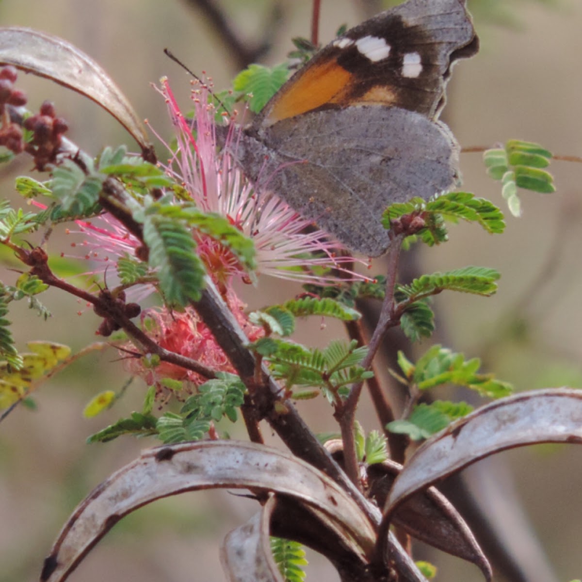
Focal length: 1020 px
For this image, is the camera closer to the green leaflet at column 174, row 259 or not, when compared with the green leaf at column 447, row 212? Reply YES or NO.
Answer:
YES.
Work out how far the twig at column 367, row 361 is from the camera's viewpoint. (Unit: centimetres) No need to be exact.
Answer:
10 cm.
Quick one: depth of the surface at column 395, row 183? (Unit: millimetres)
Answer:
164 mm.
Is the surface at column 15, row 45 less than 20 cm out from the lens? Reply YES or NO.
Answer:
YES.
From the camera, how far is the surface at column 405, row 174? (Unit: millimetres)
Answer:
161 mm.
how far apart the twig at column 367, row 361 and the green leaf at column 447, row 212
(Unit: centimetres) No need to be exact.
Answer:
2 cm.
